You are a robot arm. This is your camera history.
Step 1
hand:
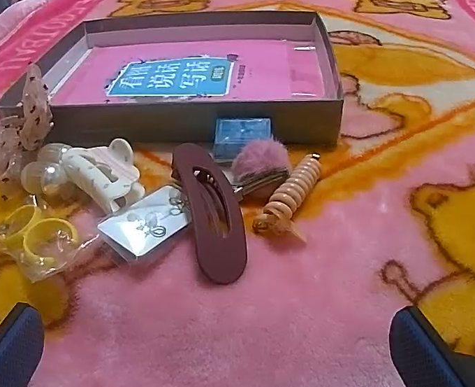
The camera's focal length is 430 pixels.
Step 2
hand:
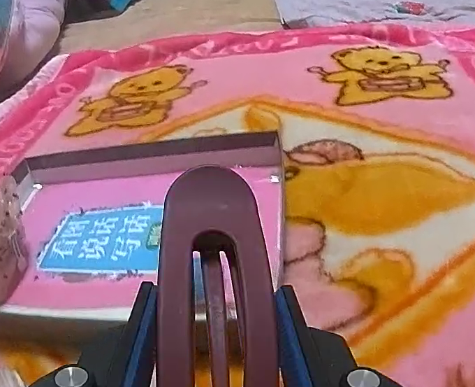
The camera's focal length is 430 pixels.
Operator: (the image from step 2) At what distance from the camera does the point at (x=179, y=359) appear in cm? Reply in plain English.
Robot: Around 10.6 cm.
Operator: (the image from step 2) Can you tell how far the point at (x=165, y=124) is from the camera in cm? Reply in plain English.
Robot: Roughly 55.0 cm from the viewpoint.
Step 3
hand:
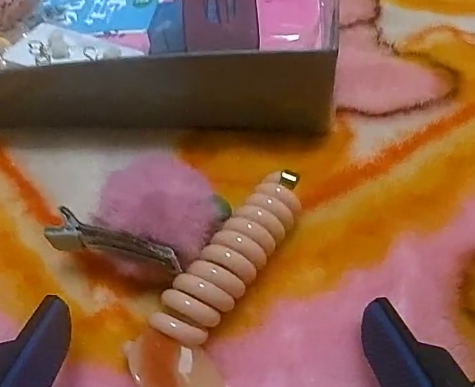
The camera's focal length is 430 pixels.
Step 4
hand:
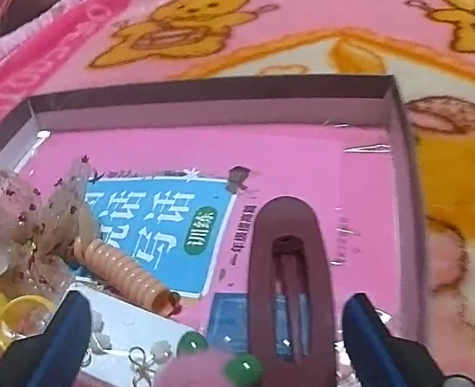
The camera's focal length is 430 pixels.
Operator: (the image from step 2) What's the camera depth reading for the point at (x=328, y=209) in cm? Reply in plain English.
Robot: Depth: 37.4 cm.
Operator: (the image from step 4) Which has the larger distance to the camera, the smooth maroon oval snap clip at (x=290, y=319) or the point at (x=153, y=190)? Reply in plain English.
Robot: The point at (x=153, y=190), by depth.
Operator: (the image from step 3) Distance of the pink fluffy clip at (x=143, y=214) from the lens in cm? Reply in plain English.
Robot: Estimated at 11.9 cm.
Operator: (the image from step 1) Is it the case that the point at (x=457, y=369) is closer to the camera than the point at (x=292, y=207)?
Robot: Yep.
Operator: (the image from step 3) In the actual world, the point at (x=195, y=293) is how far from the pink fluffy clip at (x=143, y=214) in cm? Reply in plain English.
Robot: Estimated: 2.6 cm.
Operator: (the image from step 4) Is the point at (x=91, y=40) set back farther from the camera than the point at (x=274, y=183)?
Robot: Yep.
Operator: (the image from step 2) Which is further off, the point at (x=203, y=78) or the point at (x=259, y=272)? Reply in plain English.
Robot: The point at (x=203, y=78) is the more distant one.
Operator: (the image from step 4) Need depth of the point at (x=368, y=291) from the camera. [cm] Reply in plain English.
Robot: It's about 19.3 cm away.
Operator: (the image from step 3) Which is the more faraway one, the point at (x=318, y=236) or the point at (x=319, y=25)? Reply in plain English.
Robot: The point at (x=319, y=25) is further.
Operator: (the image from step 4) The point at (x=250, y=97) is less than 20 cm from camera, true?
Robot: Nope.
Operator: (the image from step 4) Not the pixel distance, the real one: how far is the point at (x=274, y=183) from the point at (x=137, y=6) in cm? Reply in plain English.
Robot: Roughly 44.6 cm.
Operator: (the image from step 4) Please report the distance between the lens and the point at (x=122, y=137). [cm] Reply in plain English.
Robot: 32.6 cm, roughly.
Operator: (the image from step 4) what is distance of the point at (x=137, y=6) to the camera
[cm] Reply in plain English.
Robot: Around 57.3 cm.
